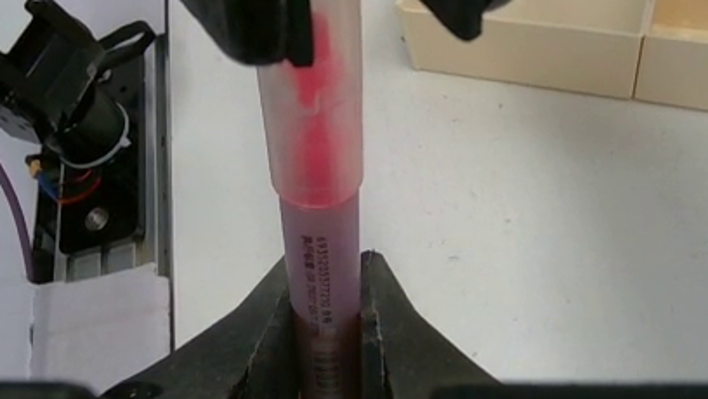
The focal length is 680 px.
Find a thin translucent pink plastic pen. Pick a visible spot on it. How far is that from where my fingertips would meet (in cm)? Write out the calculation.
Where the fingertips would meet: at (336, 264), depth: about 14.9 cm
Thin translucent pink plastic pen: at (313, 104), depth: about 7.8 cm
Forward = object depth - fingertip depth = 7.8 - 14.9 = -7.1 cm
Right of the fingertips: about 0.0 cm
Down from the fingertips: about -2.6 cm
Straight-line distance = sqrt(forward^2 + right^2 + down^2) = sqrt((-7.1)^2 + 0.0^2 + (-2.6)^2) = 7.6 cm
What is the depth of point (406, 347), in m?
0.090
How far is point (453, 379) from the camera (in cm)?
7.9
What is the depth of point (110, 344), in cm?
48.6
